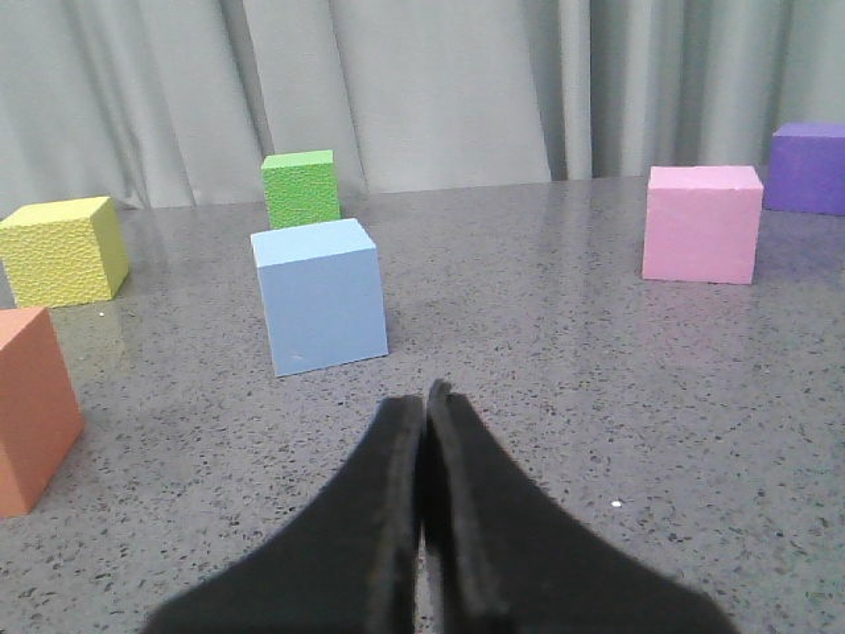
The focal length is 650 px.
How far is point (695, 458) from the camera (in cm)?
25.1
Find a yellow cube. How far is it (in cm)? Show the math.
Pixel: (62, 250)
Endpoints: (58, 202), (69, 304)
Apparent size = √((69 − 58)² + (304 − 202)²) = 103 px
True size ≈ 7.4 cm
Distance from the camera = focal length × true size ÷ apparent size = 650 × 7.4 ÷ 103 = 46.7 cm
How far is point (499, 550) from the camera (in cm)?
6.7
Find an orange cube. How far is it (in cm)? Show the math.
Pixel: (42, 422)
Endpoints: (42, 308), (42, 493)
Apparent size = 493 − 308 = 185 px
True size ≈ 7.6 cm
Distance from the camera = focal length × true size ÷ apparent size = 650 × 7.6 ÷ 185 = 26.7 cm
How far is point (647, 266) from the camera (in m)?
0.413
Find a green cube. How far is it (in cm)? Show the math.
Pixel: (300, 181)
Endpoints: (266, 193), (335, 182)
Apparent size = √((335 − 266)² + (193 − 182)²) = 70 px
True size ≈ 5.9 cm
Distance from the camera = focal length × true size ÷ apparent size = 650 × 5.9 ÷ 70 = 54.8 cm
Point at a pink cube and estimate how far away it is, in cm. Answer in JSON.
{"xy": [703, 217], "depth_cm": 38.9}
